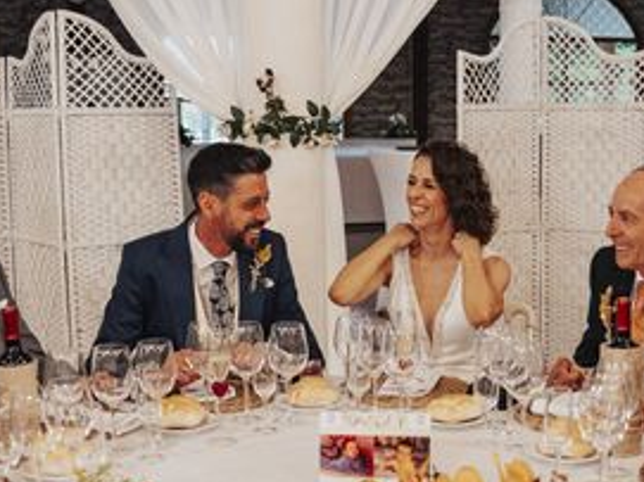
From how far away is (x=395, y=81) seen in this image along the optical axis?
1559cm

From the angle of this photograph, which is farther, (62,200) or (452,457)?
(62,200)

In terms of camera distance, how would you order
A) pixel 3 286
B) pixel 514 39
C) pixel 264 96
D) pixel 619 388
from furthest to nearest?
pixel 514 39
pixel 264 96
pixel 3 286
pixel 619 388

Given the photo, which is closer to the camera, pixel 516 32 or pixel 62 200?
pixel 62 200

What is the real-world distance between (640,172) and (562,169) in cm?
249

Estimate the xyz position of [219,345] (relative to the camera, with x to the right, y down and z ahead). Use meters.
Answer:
(-0.23, 0.23, 2.81)

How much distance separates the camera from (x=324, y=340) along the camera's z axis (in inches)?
202

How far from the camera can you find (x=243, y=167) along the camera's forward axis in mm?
3618

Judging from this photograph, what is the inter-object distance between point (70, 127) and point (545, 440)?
3.12m

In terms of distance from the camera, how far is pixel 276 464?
237 centimetres

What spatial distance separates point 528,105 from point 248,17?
58.7 inches

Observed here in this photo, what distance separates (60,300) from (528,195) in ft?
7.05

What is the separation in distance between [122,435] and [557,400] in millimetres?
876

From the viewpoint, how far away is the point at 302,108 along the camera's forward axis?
4.81 metres

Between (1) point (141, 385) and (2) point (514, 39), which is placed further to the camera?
(2) point (514, 39)

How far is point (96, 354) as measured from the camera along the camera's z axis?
254cm

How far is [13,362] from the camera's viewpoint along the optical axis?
86.9 inches

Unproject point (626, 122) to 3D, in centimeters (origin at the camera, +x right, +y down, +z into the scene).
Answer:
(134, -52, 558)

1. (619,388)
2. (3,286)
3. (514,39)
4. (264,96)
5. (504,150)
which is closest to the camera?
(619,388)

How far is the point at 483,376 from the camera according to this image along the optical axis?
2576mm

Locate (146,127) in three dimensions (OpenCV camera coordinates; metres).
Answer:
(-0.70, -0.45, 5.09)

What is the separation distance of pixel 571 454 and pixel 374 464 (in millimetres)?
386

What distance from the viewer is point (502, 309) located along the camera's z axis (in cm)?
381
